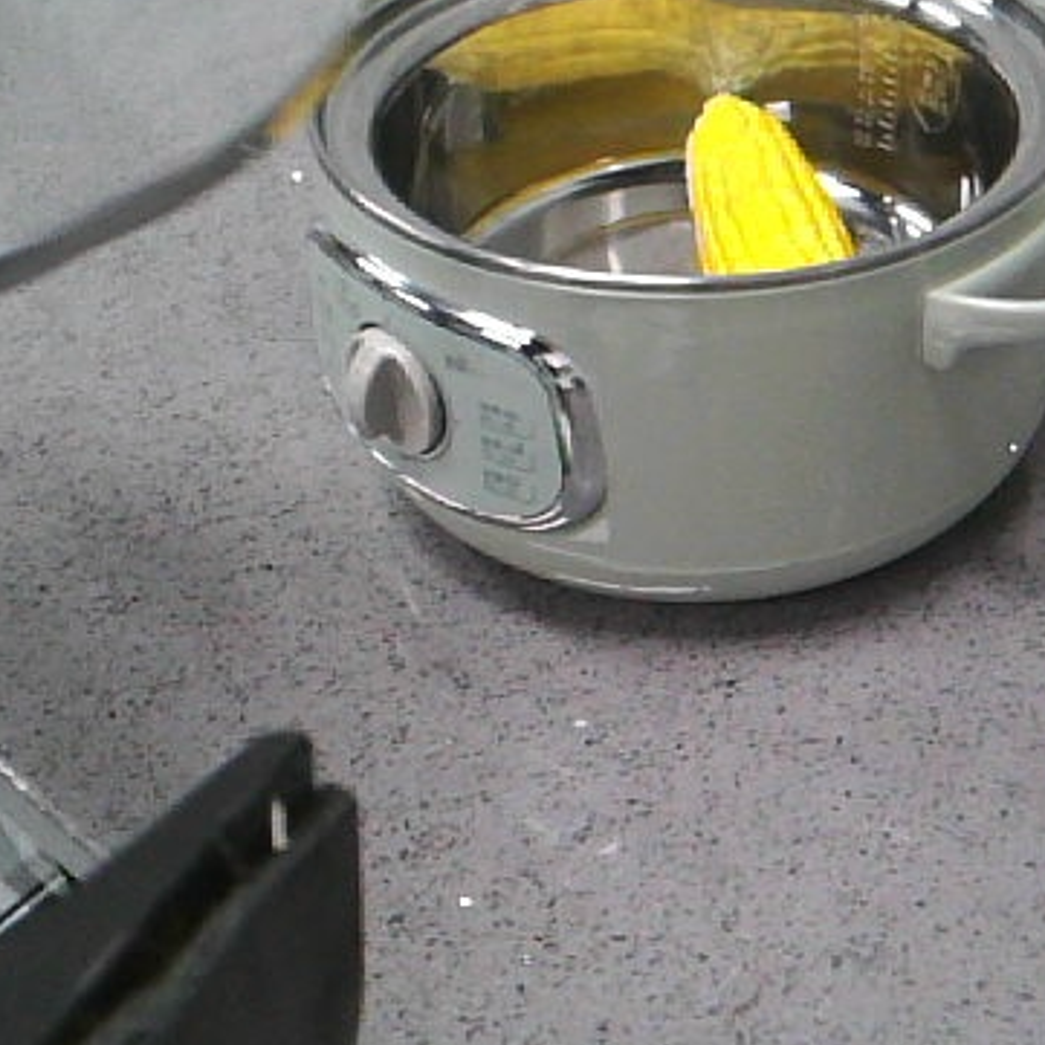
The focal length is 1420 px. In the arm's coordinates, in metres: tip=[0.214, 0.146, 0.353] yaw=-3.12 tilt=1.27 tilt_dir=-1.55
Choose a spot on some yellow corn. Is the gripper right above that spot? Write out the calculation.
Yellow corn: pixel (762, 192)
Where the gripper would land: below the image
Gap right in the image ≈ 0.013 m
Gap up in the image ≈ 0.342 m
Image right, in the arm's axes = (cos(yaw), sin(yaw)) = (cos(-3.12), sin(-3.12)) = (-1.000, -0.022)
Image up, in the arm's axes = (-sin(yaw), cos(yaw)) = (0.022, -1.000)
Move = gap right · image right + gap up · image up = 0.013 · (-1.000, -0.022) + 0.342 · (0.022, -1.000) = (-0.005, -0.342) m
Goal = tip + move = (0.214, 0.146) + (-0.005, -0.342) = (0.209, -0.196) m
Length of the move = √((-0.005)² + (-0.342)²) = 0.342 m
Lined up (within 0.02 m)? 0.342 ≥ 0.02, so no
